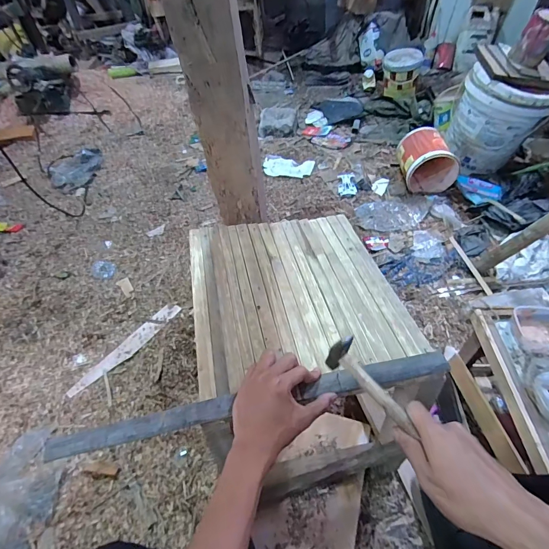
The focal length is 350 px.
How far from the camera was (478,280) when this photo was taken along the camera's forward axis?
1.050 metres

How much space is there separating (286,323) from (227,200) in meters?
0.351

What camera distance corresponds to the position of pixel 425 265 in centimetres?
110.1

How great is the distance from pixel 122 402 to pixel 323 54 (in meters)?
2.110

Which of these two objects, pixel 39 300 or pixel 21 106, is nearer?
pixel 39 300

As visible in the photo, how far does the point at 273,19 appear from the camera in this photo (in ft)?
7.417

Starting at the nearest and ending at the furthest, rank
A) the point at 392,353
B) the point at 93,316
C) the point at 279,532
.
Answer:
the point at 392,353, the point at 279,532, the point at 93,316

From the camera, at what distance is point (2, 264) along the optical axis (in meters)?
1.120

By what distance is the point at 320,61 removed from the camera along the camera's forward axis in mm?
2055

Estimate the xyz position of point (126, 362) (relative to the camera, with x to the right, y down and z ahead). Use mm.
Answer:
(-379, 225, 902)

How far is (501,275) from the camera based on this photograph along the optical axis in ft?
3.550

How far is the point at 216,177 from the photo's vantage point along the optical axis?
0.726 metres

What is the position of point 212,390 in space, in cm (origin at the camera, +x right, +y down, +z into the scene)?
(-8.2, 15.4, 46.6)

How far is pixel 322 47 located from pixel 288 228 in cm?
184.5

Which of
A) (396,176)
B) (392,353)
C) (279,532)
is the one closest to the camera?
(392,353)

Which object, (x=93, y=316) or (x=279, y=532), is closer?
(x=279, y=532)

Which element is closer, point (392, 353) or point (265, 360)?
point (265, 360)

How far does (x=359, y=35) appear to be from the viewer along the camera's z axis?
1971mm

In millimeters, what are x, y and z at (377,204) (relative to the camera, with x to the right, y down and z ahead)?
(383, -260, 1306)

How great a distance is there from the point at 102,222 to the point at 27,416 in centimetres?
73.1

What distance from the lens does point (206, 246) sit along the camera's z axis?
685 mm

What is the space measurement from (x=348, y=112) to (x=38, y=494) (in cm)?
183.2

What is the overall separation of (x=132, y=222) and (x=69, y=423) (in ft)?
2.437
